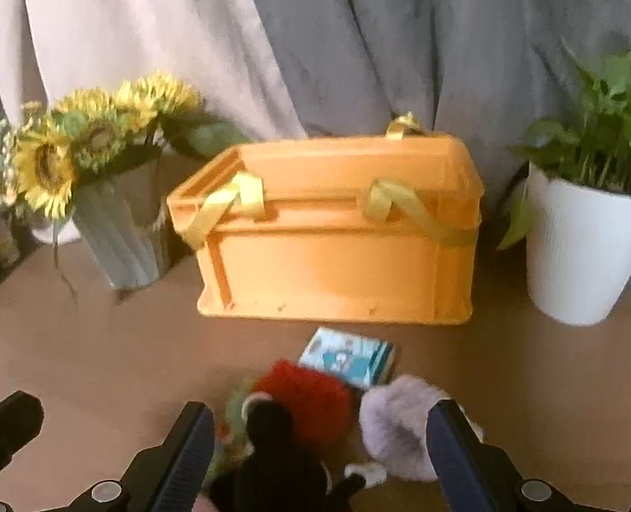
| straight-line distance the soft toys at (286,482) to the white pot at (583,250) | 0.31 meters |
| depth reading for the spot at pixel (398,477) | 0.26 meters |
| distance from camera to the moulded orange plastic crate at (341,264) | 0.39 meters |
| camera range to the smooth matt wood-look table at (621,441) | 0.25 meters |
